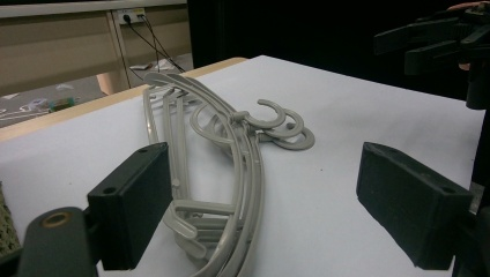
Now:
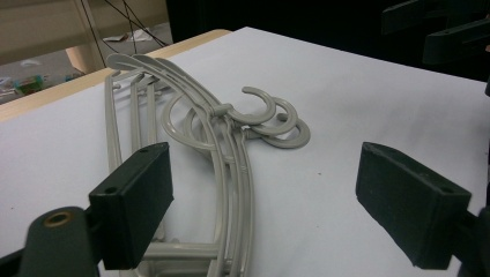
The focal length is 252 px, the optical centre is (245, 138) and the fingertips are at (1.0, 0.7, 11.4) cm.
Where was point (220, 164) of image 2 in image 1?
[239, 155]
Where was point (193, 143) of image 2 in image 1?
[217, 139]
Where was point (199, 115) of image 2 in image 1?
[221, 120]
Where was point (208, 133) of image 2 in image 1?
[229, 132]
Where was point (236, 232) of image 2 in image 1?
[249, 205]
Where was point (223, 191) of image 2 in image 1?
[239, 175]
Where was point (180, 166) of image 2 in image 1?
[203, 159]
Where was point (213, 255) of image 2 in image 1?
[230, 212]
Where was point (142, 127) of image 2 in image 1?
[173, 130]
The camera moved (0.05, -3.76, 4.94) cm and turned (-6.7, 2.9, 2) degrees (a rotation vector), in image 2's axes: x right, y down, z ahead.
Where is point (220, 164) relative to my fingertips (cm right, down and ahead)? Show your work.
In image 1: (239, 155)
Lens distortion: small
Corrected for the turn = (239, 155) rotated by (6.7, -2.9, -2) degrees = (226, 126)
Shift in y = 126 - 164 = -38 px
Pixels from centre = 126 - 138 = -12 px
Depth = (focal length × move down - pixels from centre × move ahead) / shift = (252 × (-3.76) - (-12) × 4.94) / (-38) = (-947.52 - (-59.28)) / (-38) = -888.24 / (-38) = 23.4 cm
Right of the camera = (x - centre x) × depth / focal length = (220 - 245) × 23.4 / 252 = -2.3 cm
Down from the camera = (y - centre y) × depth / focal length = (164 - 138) × 23.4 / 252 = 2.4 cm
Offset = (right, down, depth) - fingertips = (-2.3, 2.4, 23.4) - (1.0, 0.7, 11.4) = (-3.3, 1.7, 12.0) cm
Is that point where the fingertips would close? no
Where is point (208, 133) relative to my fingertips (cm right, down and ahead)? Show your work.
In image 1: (229, 132)
Lens distortion: small
Corrected for the turn = (229, 132) rotated by (6.7, -2.9, -2) degrees = (215, 103)
Shift in y = 103 - 133 = -30 px
Pixels from centre = 103 - 138 = -35 px
Depth = (focal length × move down - pixels from centre × move ahead) / shift = (252 × (-3.76) - (-35) × 4.94) / (-30) = (-947.52 - (-172.9)) / (-30) = -774.62 / (-30) = 25.8 cm
Right of the camera = (x - centre x) × depth / focal length = (208 - 245) × 25.8 / 252 = -3.8 cm
Down from the camera = (y - centre y) × depth / focal length = (133 - 138) × 25.8 / 252 = -0.5 cm
Offset = (right, down, depth) - fingertips = (-3.8, -0.5, 25.8) - (1.0, 0.7, 11.4) = (-4.8, -1.2, 14.4) cm
Is that point where the fingertips would close? no
